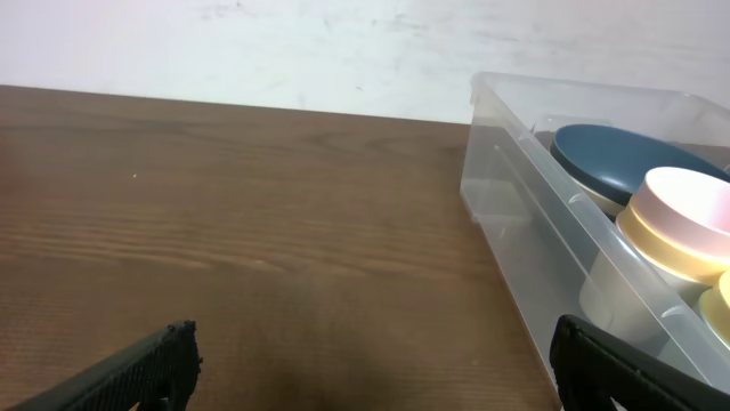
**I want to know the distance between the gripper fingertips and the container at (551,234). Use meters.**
0.20

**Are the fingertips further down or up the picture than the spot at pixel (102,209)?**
Down.

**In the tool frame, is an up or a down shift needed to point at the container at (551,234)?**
down

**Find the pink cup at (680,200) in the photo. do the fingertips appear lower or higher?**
Lower.

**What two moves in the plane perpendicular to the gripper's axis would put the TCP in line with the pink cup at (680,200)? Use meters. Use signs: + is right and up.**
(+0.20, -0.03)

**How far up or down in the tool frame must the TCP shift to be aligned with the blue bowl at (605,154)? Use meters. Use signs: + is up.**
-0.06

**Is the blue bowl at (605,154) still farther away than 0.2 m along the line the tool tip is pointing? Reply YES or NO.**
YES.

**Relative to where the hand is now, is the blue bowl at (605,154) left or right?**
right

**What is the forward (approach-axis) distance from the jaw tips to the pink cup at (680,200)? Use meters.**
0.14

